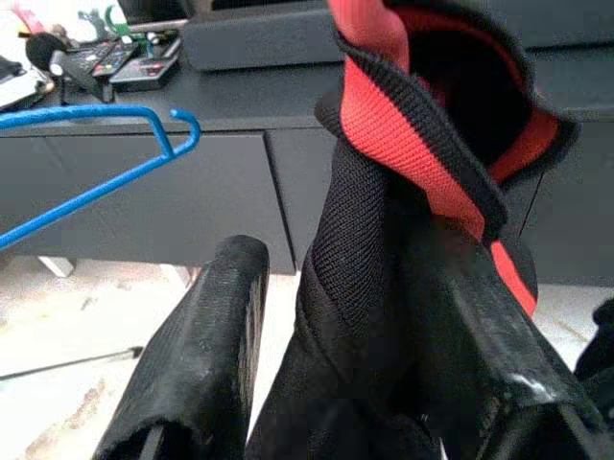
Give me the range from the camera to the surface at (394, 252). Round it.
~9 cm.
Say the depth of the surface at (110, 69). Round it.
~66 cm.
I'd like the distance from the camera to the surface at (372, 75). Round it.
~7 cm.
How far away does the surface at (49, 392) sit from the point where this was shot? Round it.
~86 cm.
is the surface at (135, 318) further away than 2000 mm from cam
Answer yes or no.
No.
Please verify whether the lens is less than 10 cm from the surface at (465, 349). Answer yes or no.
Yes.
